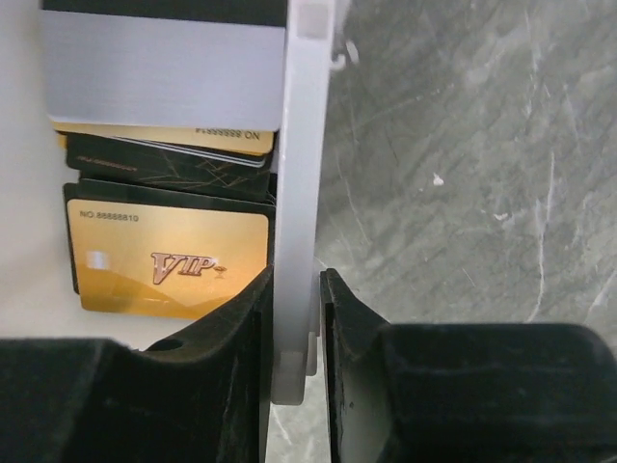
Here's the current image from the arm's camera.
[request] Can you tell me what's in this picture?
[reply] A black gripper is positioned over the edge of a white container holding a pile of gold, black and silver plastic cards, beside a grey marbled surface.
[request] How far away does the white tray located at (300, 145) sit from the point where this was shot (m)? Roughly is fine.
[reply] 0.11
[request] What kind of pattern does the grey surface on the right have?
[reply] It has a marble-like pattern with pale, irregular veins and a few white flecks.
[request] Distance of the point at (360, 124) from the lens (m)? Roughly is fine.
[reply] 0.17
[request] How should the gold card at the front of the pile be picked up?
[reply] Grip it lightly by its edges so it doesn't bend or get scratched.
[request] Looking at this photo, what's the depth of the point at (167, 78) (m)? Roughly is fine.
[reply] 0.14
